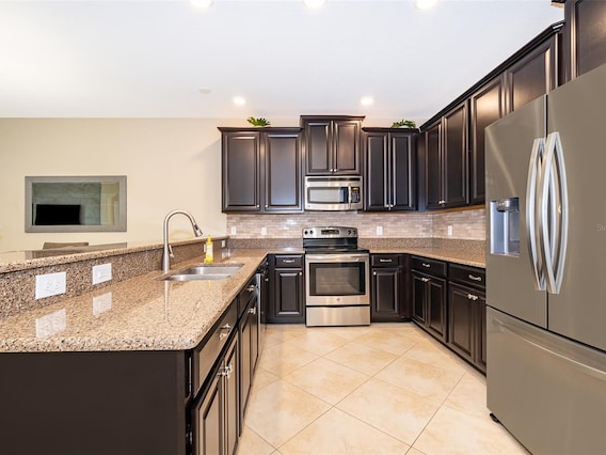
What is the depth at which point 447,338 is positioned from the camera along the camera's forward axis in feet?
8.34

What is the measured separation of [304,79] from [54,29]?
2117 mm

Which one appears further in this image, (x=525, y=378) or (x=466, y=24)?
(x=466, y=24)

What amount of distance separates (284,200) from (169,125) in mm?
2052

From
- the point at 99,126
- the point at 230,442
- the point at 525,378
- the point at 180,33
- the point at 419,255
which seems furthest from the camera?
the point at 99,126

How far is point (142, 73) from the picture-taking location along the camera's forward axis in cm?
267

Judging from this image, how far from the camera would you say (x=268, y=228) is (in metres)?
3.82

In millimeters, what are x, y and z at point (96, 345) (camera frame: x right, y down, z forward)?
(-518, 295, 658)

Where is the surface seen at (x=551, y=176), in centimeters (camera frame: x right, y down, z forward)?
(107, -22, 122)

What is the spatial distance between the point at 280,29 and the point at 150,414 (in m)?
2.48

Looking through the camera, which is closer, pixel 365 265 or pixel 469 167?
pixel 469 167

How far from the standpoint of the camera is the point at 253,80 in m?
2.83

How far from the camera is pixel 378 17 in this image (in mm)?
2035

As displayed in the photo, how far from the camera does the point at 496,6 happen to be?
6.47 feet

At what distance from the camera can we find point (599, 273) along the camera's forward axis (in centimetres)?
107

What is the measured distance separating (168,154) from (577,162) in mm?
4145

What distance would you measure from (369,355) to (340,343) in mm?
333

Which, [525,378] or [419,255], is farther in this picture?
[419,255]

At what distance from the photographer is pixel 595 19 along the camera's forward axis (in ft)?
4.57

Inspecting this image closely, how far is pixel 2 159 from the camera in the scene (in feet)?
12.0

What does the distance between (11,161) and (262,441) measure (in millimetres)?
4941

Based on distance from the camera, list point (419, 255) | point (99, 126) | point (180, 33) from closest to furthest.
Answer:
point (180, 33), point (419, 255), point (99, 126)

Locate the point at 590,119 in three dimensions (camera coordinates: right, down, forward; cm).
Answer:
(111, -42, 109)
